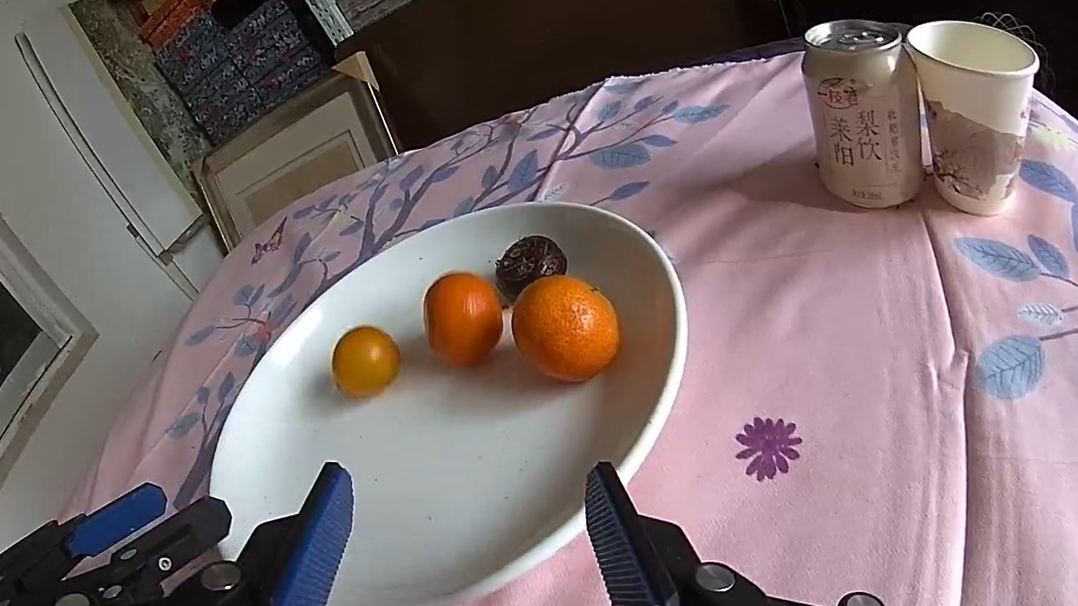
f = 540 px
Which way, left or right in the camera view, would the yellow fruit @ (363, 356) need to slide to close the horizontal gap with the can @ (859, 74)?

right

If the camera image is displayed rotated a half-turn, which side, left or right, would the orange @ (565, 329) be on relative to the can @ (859, 74)?

right

For someone behind the camera facing the same way, is the yellow fruit @ (363, 356) on their right-hand side?

no

Zoomed in at the bottom of this image and scrolling up, which of the yellow fruit @ (363, 356) or the can @ (859, 74) comes into view first?

the yellow fruit

Would the lens need a shorter focus distance for the can @ (859, 74) than for the yellow fruit @ (363, 356)?

yes

